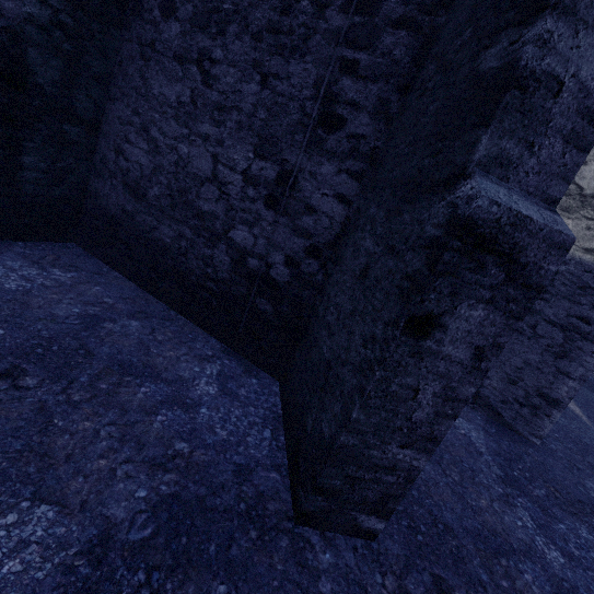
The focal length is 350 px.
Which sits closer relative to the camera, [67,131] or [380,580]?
[380,580]

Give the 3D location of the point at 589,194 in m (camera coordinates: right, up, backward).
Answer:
(3.68, 1.31, -4.50)

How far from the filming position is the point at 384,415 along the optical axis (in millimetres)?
2092

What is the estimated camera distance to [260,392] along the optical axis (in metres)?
3.57

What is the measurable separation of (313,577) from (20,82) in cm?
530

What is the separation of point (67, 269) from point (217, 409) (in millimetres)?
2814

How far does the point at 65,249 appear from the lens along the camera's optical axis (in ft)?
15.6

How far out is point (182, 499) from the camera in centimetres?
219

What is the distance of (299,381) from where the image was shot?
3.22 meters

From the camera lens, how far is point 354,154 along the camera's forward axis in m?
3.26

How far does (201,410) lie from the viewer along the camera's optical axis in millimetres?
2975

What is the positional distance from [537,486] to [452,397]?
121 inches

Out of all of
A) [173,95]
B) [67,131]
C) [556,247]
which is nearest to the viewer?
[556,247]

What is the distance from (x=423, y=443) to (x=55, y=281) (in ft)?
13.3

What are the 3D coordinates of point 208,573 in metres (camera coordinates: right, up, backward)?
(-0.47, -1.46, -1.88)

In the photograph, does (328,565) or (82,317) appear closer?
(328,565)

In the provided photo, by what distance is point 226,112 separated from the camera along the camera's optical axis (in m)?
3.77

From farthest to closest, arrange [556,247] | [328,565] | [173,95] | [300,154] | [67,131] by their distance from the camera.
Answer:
[67,131] → [173,95] → [300,154] → [328,565] → [556,247]

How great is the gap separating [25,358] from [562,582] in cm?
458

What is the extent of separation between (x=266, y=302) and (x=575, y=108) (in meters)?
2.88

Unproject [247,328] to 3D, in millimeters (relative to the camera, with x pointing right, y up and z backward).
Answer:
(-565, -356, -3972)

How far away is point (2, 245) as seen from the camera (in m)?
4.17

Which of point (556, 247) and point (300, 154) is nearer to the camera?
point (556, 247)
